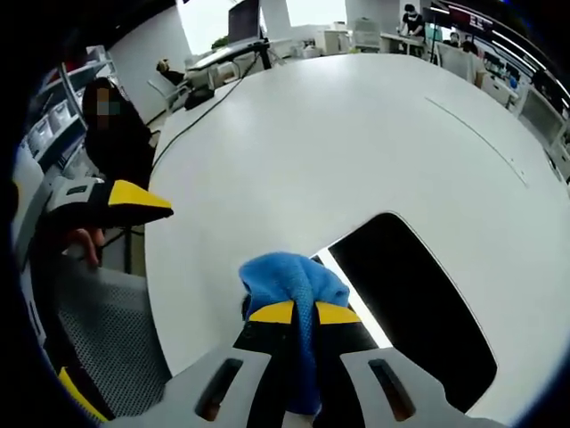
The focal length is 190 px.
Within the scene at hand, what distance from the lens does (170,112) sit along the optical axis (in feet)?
4.79

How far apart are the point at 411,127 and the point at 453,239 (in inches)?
7.18

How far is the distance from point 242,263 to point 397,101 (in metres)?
0.38

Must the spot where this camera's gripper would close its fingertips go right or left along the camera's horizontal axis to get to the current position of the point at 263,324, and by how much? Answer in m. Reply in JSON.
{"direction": "left", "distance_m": 0.027}

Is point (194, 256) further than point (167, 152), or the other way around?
point (167, 152)

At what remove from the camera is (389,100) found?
27.5cm

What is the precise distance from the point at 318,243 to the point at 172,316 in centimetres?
16.4

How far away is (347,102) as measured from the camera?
11.02 inches

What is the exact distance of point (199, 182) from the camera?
0.751ft

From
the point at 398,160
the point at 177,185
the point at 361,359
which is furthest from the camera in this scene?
the point at 177,185

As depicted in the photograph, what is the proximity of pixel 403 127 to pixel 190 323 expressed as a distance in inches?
14.22

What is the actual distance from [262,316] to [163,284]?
150mm

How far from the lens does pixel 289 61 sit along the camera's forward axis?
130.63 inches

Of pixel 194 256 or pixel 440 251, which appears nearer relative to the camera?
pixel 440 251

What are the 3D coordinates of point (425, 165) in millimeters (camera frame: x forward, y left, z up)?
(184, -158, 64)

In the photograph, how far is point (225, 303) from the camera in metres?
0.14

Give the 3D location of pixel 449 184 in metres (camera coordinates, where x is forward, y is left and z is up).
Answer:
(0.165, -0.182, 0.040)

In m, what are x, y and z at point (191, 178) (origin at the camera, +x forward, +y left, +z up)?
(0.237, 0.151, 0.056)

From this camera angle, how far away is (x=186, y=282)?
158 millimetres

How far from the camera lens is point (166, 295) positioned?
153 mm

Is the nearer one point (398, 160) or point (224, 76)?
point (398, 160)

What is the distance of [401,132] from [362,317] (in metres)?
0.24

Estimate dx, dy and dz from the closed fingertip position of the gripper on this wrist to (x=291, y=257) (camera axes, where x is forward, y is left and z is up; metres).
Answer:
(0.001, 0.014, 0.028)

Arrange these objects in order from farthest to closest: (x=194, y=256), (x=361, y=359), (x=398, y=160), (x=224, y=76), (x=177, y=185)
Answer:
(x=224, y=76) → (x=177, y=185) → (x=398, y=160) → (x=194, y=256) → (x=361, y=359)

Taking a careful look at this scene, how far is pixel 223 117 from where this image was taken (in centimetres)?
32.6

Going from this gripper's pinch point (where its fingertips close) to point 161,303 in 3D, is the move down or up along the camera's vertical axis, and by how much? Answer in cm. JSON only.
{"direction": "down", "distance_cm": 3.7}

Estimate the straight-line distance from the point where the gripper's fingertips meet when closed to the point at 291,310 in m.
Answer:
0.04
